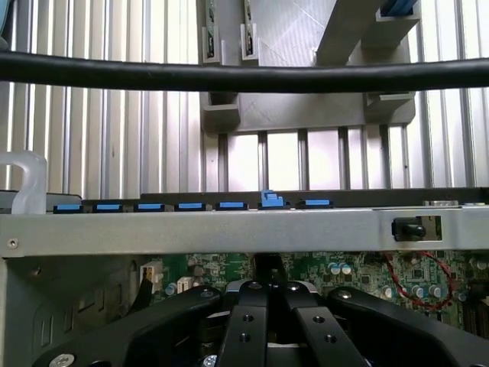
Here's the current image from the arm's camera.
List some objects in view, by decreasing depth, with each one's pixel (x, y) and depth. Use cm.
1. green circuit board: [326, 271]; 26.5 cm
2. red wire: [438, 306]; 25.6 cm
3. blue plastic clip: [269, 199]; 15.4 cm
4. blue plastic clip: [101, 207]; 14.4 cm
5. blue plastic clip: [62, 207]; 14.4 cm
6. blue plastic clip: [311, 202]; 14.3 cm
7. blue plastic clip: [151, 206]; 14.3 cm
8. blue plastic clip: [192, 206]; 14.3 cm
9. blue plastic clip: [224, 205]; 14.1 cm

